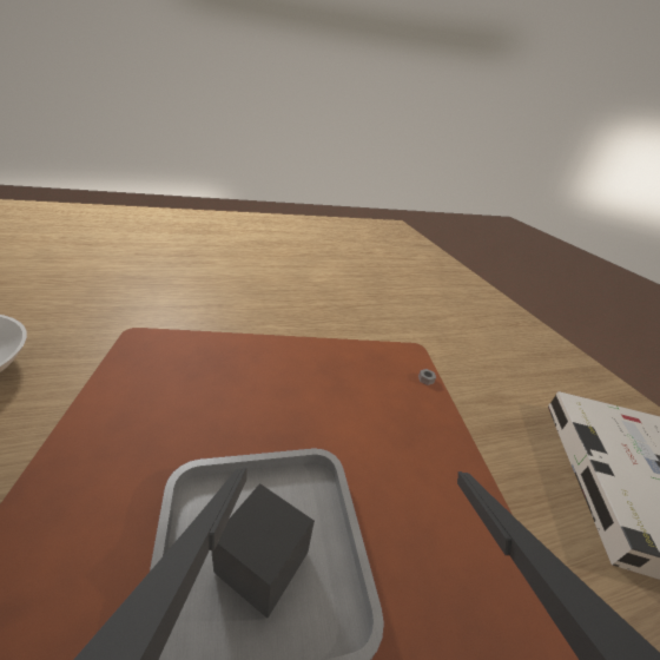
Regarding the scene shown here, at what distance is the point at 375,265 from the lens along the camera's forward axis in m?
0.653

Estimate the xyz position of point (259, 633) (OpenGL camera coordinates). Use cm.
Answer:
(-3.8, -16.4, -18.8)

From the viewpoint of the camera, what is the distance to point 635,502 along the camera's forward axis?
0.867 feet

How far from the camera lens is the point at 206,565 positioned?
0.211 meters

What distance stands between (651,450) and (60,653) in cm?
44.7

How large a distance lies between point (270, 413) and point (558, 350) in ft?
1.339

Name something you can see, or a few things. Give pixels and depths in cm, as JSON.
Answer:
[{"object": "tray", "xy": [318, 589], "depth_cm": 20.8}, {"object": "cube", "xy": [262, 548], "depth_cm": 18.6}, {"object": "nut", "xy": [427, 376], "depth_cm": 39.5}, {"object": "box", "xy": [615, 475], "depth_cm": 28.3}]

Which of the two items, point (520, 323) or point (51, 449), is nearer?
point (51, 449)

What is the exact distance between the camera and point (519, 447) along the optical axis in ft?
1.074

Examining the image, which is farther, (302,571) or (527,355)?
(527,355)

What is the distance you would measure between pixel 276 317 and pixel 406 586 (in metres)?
0.321

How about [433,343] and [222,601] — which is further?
[433,343]

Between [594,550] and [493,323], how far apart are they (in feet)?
1.064

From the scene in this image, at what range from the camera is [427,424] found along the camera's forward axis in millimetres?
335

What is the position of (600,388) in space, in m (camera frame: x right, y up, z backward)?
(0.328, -0.071, -0.423)

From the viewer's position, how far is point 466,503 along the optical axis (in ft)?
0.890

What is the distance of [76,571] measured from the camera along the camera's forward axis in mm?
203

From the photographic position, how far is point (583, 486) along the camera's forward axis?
11.56 inches
